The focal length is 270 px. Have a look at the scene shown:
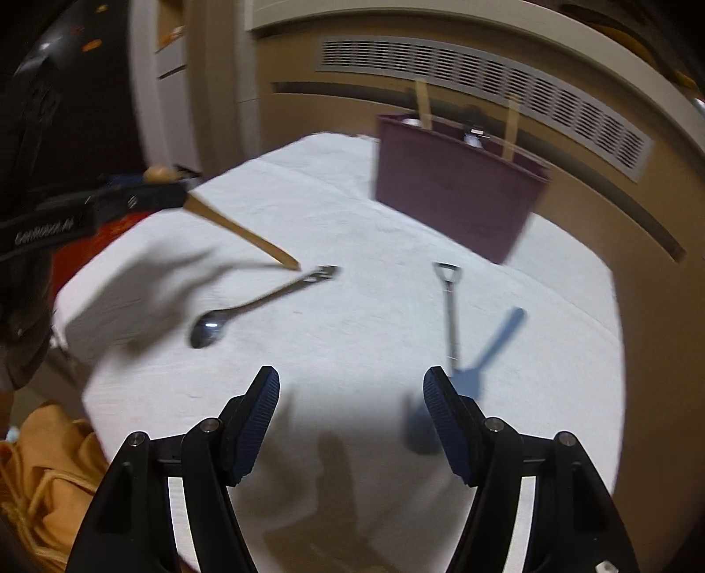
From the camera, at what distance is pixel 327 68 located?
0.379 meters

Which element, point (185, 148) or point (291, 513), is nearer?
point (291, 513)

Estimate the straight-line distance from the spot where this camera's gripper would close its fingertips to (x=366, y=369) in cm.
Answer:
4.7

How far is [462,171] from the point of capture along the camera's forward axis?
0.717 ft

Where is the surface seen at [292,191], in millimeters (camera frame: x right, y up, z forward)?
(-74, 136, 318)

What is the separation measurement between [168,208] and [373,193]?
0.233 metres

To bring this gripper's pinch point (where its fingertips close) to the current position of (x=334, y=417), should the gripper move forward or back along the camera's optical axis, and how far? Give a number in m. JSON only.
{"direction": "forward", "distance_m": 0.022}

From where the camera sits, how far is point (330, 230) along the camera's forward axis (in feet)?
0.877

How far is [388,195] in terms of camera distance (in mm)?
295

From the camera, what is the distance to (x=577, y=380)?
0.548ft

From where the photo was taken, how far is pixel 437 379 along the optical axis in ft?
0.339

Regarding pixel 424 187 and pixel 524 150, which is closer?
pixel 424 187

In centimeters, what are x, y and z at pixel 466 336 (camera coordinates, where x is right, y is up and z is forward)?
(9.0, -2.9, 19.5)

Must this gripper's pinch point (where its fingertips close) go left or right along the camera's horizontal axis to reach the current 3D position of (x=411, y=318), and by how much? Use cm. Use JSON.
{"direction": "right", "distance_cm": 4.5}

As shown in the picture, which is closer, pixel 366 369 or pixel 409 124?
pixel 366 369

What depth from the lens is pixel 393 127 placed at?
235 mm

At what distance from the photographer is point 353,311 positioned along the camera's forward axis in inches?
8.06

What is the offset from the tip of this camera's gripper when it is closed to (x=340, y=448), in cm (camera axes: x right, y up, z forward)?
(-0.7, -4.9, 1.0)

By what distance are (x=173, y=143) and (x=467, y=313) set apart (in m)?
1.878

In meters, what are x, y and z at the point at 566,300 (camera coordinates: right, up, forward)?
(0.235, -0.002, 0.226)

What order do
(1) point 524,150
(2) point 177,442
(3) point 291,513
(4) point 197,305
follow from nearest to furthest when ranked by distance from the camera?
(2) point 177,442, (3) point 291,513, (4) point 197,305, (1) point 524,150

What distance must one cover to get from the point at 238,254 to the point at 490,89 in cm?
40.4

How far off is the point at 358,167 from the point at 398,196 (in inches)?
5.02

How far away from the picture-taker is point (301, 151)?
410mm

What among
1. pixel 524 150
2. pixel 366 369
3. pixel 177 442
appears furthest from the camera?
pixel 524 150

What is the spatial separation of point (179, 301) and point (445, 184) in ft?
0.882

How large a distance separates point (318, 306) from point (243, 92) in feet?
2.005
